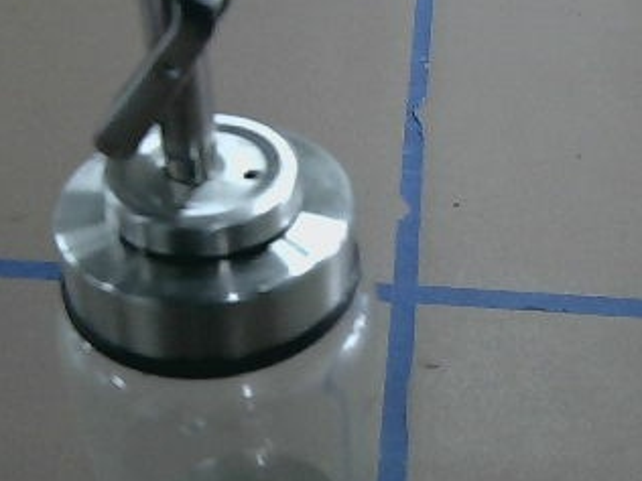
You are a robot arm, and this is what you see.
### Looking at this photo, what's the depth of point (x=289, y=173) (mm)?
172 mm

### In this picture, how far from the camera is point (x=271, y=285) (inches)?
6.6 in

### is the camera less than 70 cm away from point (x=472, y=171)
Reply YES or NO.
YES

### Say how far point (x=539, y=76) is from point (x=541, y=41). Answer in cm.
3.7 cm

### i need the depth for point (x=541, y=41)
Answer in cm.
52.6 cm

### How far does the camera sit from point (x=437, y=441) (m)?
0.326 m

